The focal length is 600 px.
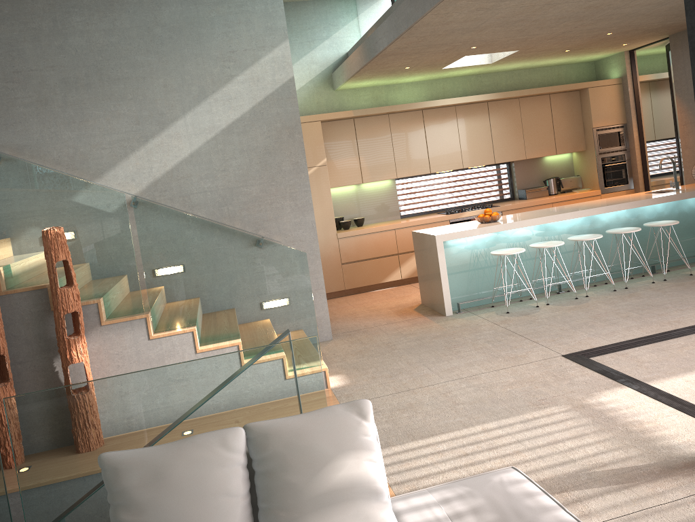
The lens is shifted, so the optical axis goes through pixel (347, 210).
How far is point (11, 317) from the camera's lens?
434cm

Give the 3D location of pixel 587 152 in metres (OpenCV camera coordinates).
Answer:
(3.78, -0.91, 9.44)

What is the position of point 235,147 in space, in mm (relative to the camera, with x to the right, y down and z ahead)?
(-1132, -631, 6043)

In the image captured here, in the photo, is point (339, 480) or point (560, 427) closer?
point (339, 480)

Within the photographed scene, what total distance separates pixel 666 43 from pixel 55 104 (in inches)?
329

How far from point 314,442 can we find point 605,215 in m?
6.06

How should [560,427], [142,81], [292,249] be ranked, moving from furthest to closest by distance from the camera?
[142,81] > [292,249] > [560,427]

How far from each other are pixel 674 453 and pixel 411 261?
18.2ft

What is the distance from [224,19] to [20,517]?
4.51 m

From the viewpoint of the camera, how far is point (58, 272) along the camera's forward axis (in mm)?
4480

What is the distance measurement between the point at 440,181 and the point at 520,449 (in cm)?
637

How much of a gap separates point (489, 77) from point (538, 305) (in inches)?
171

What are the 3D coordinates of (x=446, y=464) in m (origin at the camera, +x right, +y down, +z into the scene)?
(0.56, 1.43, 3.38)

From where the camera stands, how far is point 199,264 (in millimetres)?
4703

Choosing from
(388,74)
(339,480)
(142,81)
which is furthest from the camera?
(388,74)

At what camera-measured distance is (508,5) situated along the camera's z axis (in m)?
5.26

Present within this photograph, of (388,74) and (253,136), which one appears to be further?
(388,74)

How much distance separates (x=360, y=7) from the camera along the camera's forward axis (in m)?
8.77

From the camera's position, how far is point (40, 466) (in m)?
2.52

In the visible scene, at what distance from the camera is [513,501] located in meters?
2.24

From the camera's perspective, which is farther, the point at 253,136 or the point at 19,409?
the point at 253,136

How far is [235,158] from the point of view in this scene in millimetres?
6046

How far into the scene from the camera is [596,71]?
9.85m
